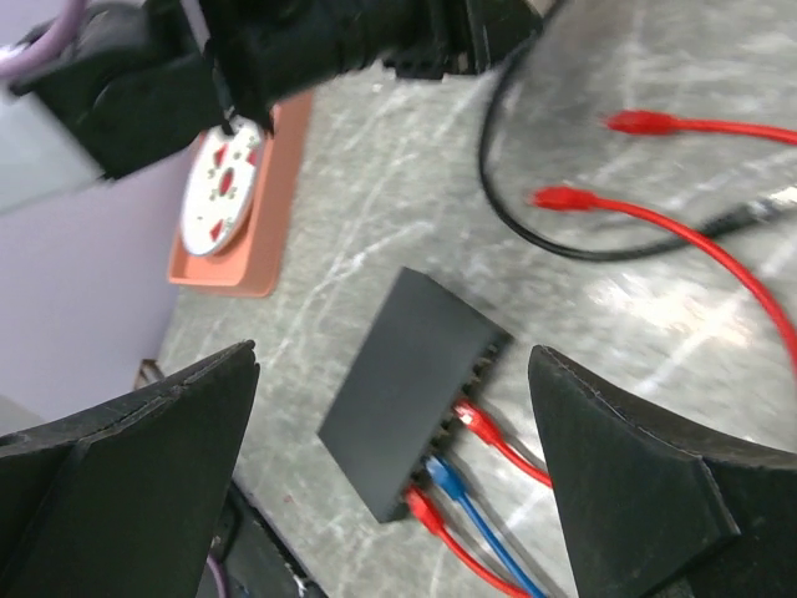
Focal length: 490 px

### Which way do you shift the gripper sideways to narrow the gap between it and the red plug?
right

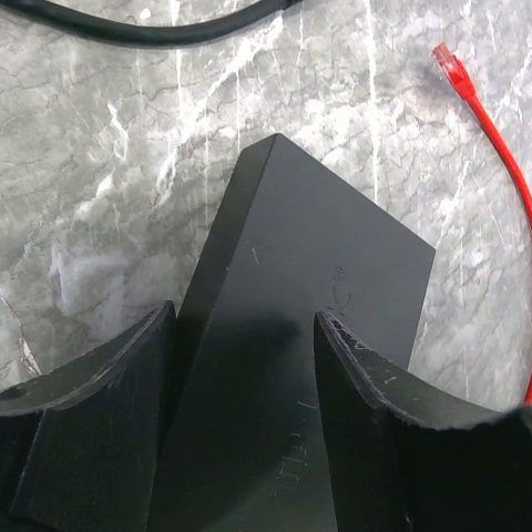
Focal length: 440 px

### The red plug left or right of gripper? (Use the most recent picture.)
right

